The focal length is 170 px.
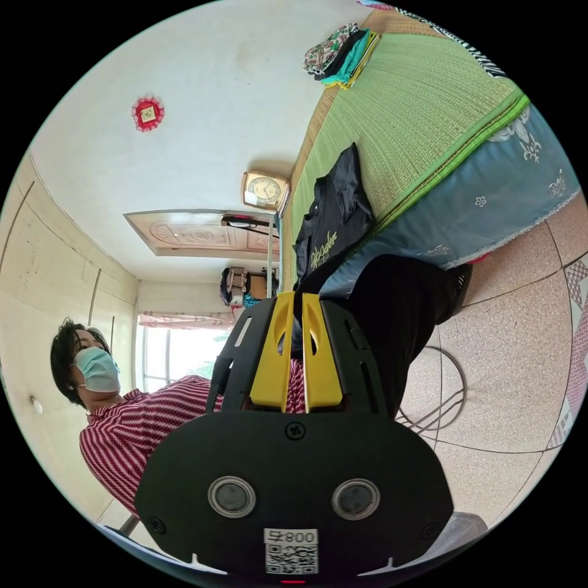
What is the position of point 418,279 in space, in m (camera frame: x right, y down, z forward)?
(0.277, -0.042, 0.326)

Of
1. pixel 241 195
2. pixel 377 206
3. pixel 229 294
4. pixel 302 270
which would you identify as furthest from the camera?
pixel 229 294

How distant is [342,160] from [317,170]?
33.4cm

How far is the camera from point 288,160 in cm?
106.2

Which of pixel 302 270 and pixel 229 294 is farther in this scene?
pixel 229 294

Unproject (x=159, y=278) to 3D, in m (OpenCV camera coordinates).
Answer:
(-2.858, -0.418, 2.902)

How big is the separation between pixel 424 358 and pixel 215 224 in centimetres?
226.0

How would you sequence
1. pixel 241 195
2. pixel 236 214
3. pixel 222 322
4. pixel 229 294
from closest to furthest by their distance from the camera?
pixel 241 195, pixel 236 214, pixel 229 294, pixel 222 322

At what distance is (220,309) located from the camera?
10.780ft

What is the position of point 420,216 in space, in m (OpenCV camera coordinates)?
(0.230, -0.150, 0.243)

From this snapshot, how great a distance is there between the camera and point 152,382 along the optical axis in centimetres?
276.1

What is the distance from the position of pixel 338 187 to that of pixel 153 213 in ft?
6.558

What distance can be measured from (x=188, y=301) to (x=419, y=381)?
376.6cm

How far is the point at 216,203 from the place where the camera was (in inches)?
56.21

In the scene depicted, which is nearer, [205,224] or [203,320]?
[205,224]

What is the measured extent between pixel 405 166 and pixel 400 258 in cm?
20.8

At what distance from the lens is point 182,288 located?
3133mm

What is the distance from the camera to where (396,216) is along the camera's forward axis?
0.886 ft

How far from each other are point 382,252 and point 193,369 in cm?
400.2

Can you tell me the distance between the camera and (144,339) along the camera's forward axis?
2.852 m

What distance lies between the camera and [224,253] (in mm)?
2477

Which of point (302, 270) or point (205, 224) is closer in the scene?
point (302, 270)

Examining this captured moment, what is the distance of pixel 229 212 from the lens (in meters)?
1.592
